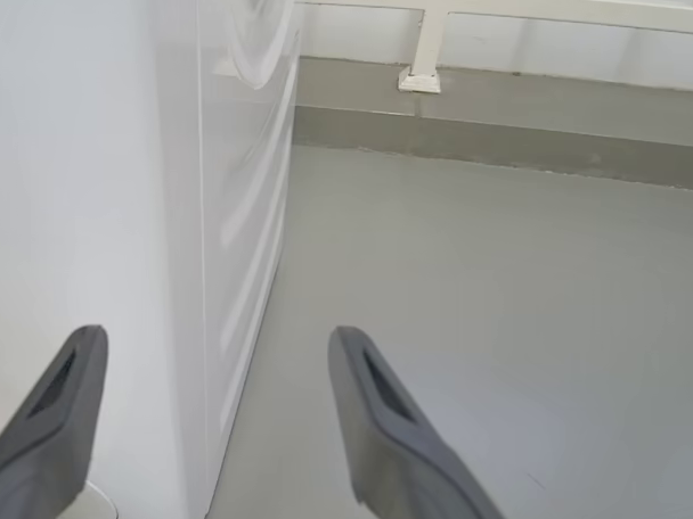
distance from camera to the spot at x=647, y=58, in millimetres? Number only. 1032
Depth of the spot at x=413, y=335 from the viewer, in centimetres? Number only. 63.7
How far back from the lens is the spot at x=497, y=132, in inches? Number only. 35.4
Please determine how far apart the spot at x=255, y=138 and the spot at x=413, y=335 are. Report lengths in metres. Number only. 0.342
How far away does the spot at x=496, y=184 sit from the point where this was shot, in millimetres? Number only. 878
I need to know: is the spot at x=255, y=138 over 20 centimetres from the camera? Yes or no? Yes
